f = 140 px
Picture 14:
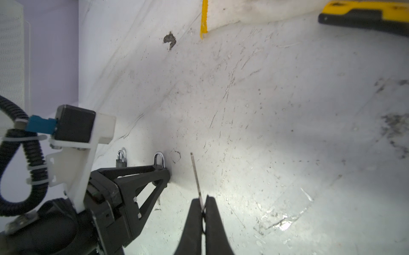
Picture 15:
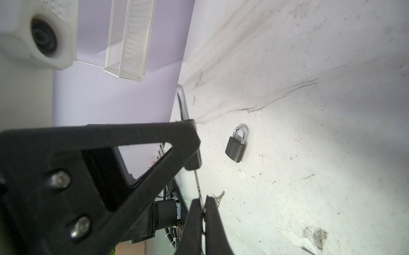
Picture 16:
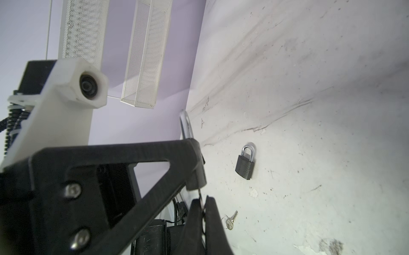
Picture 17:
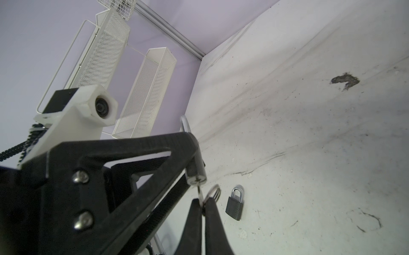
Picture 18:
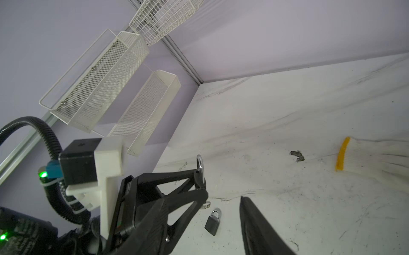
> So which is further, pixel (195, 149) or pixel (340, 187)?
Pixel (195, 149) is farther.
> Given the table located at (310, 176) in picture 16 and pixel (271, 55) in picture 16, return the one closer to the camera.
The table located at (310, 176) in picture 16, by the look of it.
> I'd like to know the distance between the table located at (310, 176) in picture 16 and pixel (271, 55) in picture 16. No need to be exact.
About 18 centimetres apart.
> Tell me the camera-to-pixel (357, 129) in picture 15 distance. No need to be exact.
About 12 centimetres.
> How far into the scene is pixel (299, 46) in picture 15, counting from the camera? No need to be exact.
Somewhere near 17 centimetres.
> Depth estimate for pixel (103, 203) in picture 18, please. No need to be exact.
The depth is 13 centimetres.
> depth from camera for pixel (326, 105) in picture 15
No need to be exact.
Depth: 14 centimetres.
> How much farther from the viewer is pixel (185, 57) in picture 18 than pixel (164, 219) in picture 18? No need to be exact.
It's 65 centimetres deeper.
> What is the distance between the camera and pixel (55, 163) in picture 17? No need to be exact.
Roughly 8 centimetres from the viewpoint.
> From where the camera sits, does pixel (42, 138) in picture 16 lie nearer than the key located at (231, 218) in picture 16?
yep
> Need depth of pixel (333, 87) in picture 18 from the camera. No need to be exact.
That's 36 centimetres.
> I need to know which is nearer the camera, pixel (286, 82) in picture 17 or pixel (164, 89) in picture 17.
Should be pixel (286, 82) in picture 17.
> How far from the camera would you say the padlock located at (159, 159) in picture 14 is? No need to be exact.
It's roughly 24 centimetres from the lens.
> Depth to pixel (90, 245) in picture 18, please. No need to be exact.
Depth: 15 centimetres.
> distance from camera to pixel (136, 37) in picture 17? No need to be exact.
About 58 centimetres from the camera.
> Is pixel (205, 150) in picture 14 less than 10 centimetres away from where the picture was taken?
nope
